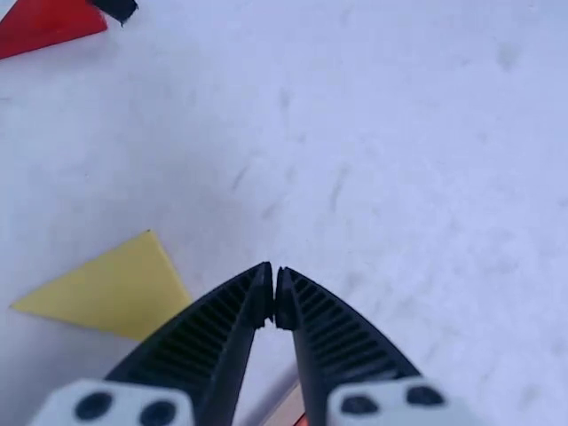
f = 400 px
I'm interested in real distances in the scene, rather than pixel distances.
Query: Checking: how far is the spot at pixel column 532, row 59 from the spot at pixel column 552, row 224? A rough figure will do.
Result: Close to 103 mm.
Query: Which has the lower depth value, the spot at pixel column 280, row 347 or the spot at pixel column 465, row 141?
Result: The spot at pixel column 280, row 347 is closer.
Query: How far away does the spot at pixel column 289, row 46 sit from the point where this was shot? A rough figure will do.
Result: 231 mm, roughly.
